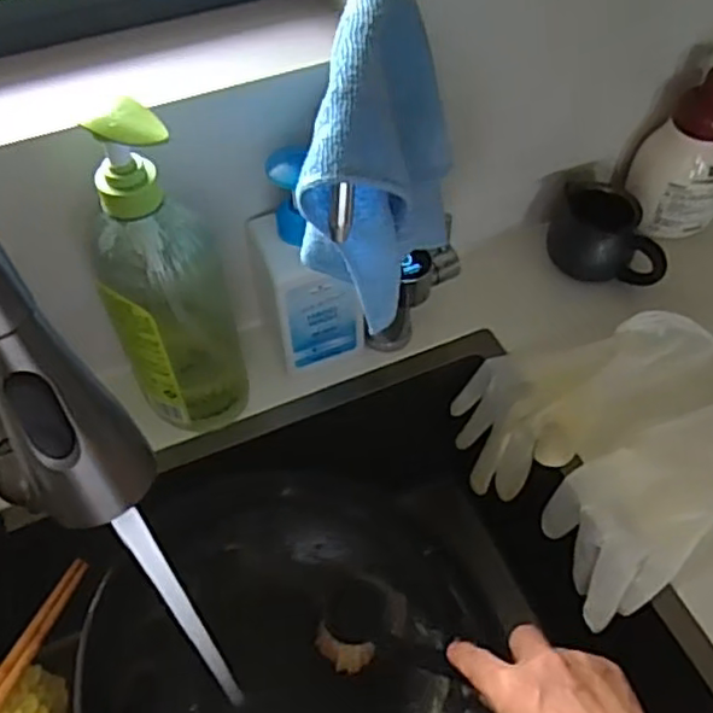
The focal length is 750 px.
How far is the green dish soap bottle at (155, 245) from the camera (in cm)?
50.1
